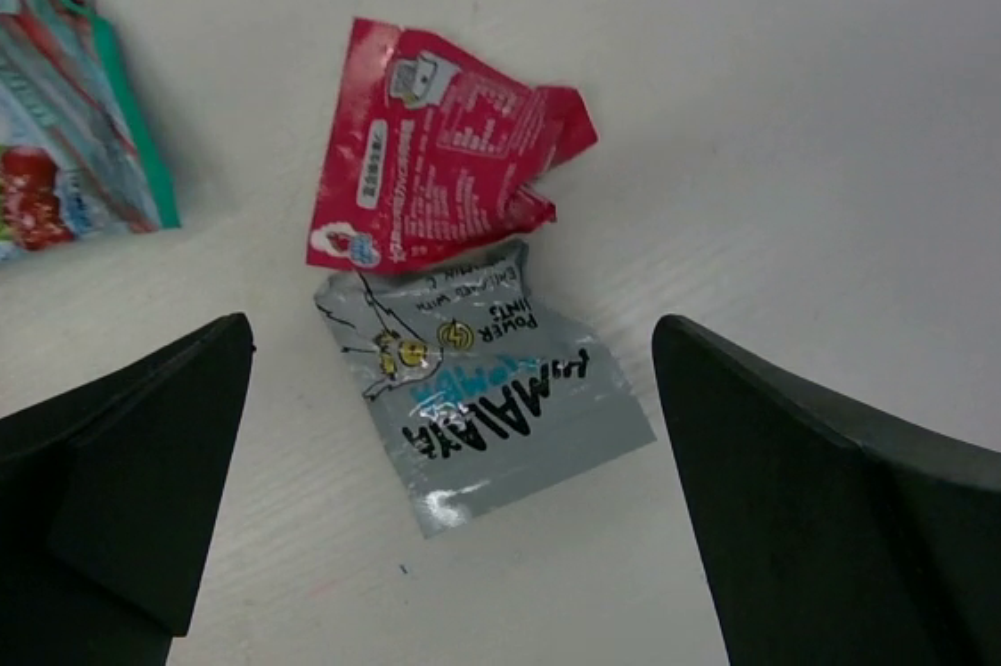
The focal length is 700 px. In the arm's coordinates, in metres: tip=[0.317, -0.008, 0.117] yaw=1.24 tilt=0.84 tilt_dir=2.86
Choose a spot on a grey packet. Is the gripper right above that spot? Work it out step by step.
Grey packet: at (497, 397)
Where the gripper would land: (469, 292)
Gap right in the image ≈ 0.010 m
Gap up in the image ≈ -0.039 m
Image right, in the arm's axes = (cos(yaw), sin(yaw)) = (cos(1.24), sin(1.24)) = (0.325, 0.946)
Image up, in the arm's axes = (-sin(yaw), cos(yaw)) = (-0.946, 0.325)
Move = gap right * image right + gap up * image up = 0.010 * (0.325, 0.946) + (-0.039) * (-0.946, 0.325) = (0.040, -0.003) m
Goal = tip + move = (0.317, -0.008) + (0.040, -0.003) = (0.357, -0.011) m
Distance to move = sqrt(0.040^2 + (-0.003)^2) = 0.040 m
Lined up (within 0.02 m)? 0.040 >= 0.02, so no
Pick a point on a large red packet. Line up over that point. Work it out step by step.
Large red packet: at (440, 141)
Where the gripper would land: (469, 292)
Gap right in the image ≈ -0.009 m
Gap up in the image ≈ 0.050 m
Image right, in the arm's axes = (cos(yaw), sin(yaw)) = (cos(1.24), sin(1.24)) = (0.325, 0.946)
Image up, in the arm's axes = (-sin(yaw), cos(yaw)) = (-0.946, 0.325)
Move = gap right * image right + gap up * image up = -0.009 * (0.325, 0.946) + 0.050 * (-0.946, 0.325) = (-0.050, 0.008) m
Goal = tip + move = (0.317, -0.008) + (-0.050, 0.008) = (0.267, 0.000) m
Distance to move = sqrt((-0.050)^2 + 0.008^2) = 0.051 m
Already lined up (within 0.02 m)? 0.051 >= 0.02, so no
